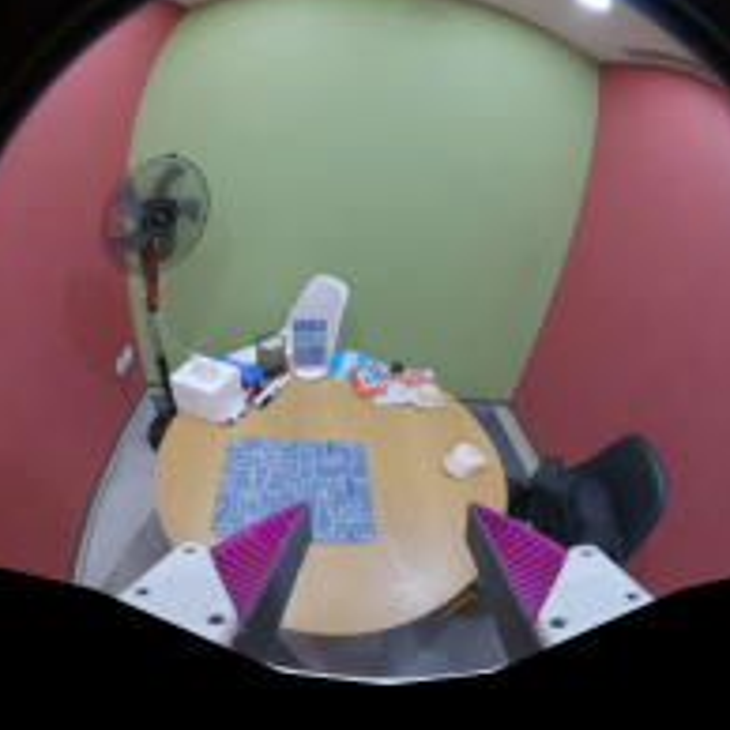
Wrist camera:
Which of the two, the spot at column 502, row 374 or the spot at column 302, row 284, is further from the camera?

spot at column 502, row 374

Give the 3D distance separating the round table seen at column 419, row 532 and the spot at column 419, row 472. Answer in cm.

15.0

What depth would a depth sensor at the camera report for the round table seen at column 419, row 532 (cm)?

54.8

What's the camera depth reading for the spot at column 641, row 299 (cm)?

103.7

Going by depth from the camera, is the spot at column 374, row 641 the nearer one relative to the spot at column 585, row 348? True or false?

True

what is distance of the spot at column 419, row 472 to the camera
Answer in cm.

67.4

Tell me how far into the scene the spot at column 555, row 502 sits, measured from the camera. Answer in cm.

65.6

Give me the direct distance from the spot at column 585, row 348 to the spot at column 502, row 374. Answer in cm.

63.9

